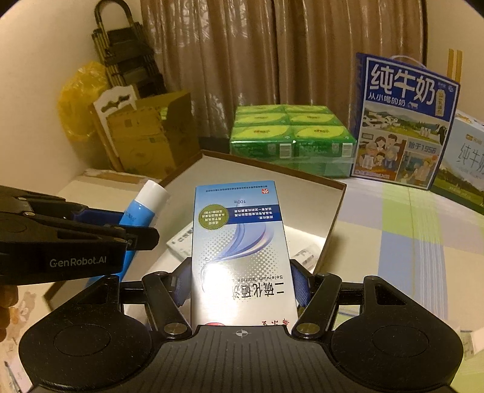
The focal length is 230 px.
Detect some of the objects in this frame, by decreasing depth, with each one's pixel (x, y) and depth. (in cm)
- brown curtain: [229, 54]; 122.0 cm
- brown cardboard box: [152, 139]; 97.6 cm
- yellow plastic bag: [87, 84]; 91.4 cm
- green tissue pack: [311, 139]; 42.7 cm
- small white box: [181, 243]; 34.1 cm
- blue milk carton box: [403, 114]; 33.8 cm
- white open box: [310, 205]; 33.4 cm
- blue milk carton box: [241, 275]; 12.1 cm

